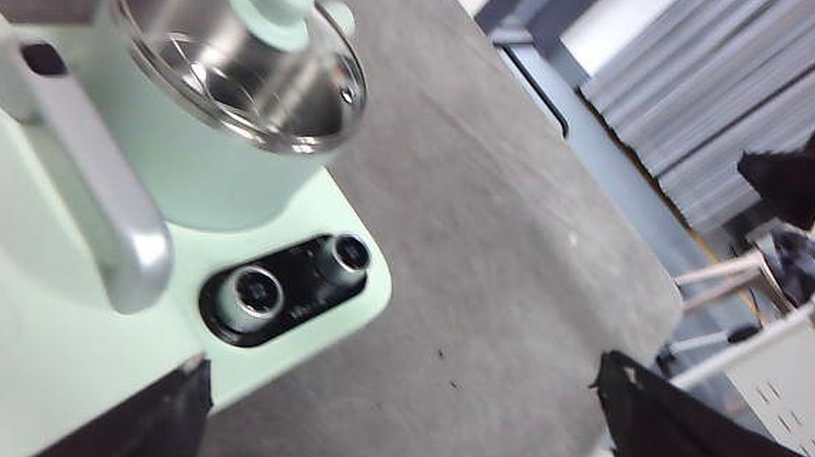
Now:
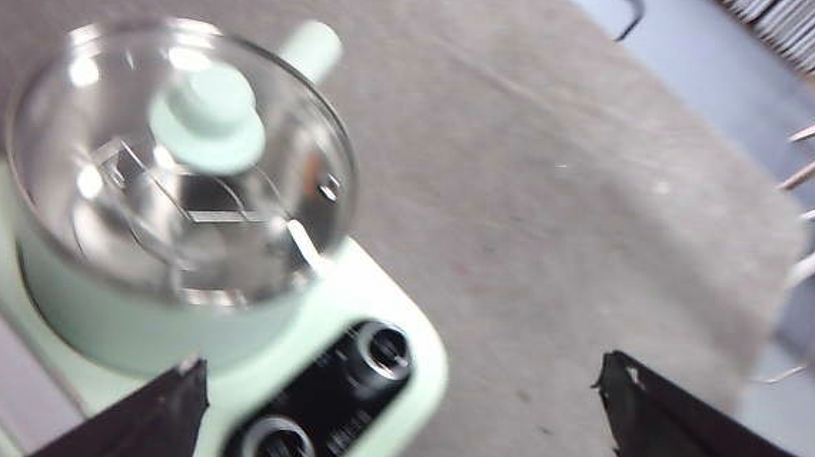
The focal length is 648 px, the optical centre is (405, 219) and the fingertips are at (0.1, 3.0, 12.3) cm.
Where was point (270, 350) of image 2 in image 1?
[254, 229]
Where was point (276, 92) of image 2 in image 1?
[316, 24]
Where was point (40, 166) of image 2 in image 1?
[139, 5]
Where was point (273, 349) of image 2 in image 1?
[257, 229]
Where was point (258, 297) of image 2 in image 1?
[271, 139]
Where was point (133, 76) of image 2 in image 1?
out of view
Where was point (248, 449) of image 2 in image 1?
[229, 281]
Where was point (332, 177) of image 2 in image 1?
[350, 88]
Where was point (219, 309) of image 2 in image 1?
[241, 136]
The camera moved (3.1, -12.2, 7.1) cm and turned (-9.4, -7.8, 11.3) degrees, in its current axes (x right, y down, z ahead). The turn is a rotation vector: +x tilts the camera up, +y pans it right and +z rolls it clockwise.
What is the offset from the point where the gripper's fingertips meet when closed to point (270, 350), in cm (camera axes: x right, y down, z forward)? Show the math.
Match in image 1: (254, 229)
Lens distortion: small
With the camera's turn undone = (254, 229) rotated by (9.4, 7.8, -11.3) degrees = (338, 144)
Parallax in y = 144 - 350 = -206 px
Pixels from centre = 144 - 219 = -75 px
Depth = (focal length * move down - pixels from centre * move ahead) / parallax = (648 * (-12.2) - (-75) * 7.1) / (-206) = (-7905.6 - (-532.5)) / (-206) = -7373.1 / (-206) = 35.8 cm
Right of the camera = (x - centre x) * depth / focal length = (270 - 405) * 35.8 / 648 = -7.5 cm
Down from the camera = (y - centre y) * depth / focal length = (350 - 219) * 35.8 / 648 = 7.2 cm
From the fingertips = (right, down, depth) - fingertips = (-7.5, 7.2, 35.8) - (0.1, 3.0, 12.3) = (-7.6, 4.2, 23.5) cm
Between the fingers? no
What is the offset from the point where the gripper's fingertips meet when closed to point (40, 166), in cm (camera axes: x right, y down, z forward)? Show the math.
Match in image 1: (139, 5)
Lens distortion: small
With the camera's turn undone = (139, 5) rotated by (9.4, 7.8, -11.3) degrees = (177, -55)
Parallax in y = -55 - 166 = -221 px
Pixels from centre = -55 - 219 = -274 px
Depth = (focal length * move down - pixels from centre * move ahead) / parallax = (648 * (-12.2) - (-274) * 7.1) / (-221) = (-7905.6 - (-1945.4)) / (-221) = -5960.2 / (-221) = 27.0 cm
Right of the camera = (x - centre x) * depth / focal length = (40 - 405) * 27.0 / 648 = -15.2 cm
Down from the camera = (y - centre y) * depth / focal length = (166 - 219) * 27.0 / 648 = -2.2 cm
From the fingertips = (right, down, depth) - fingertips = (-15.2, -2.2, 27.0) - (0.1, 3.0, 12.3) = (-15.3, -5.2, 14.7) cm
Between the fingers? no
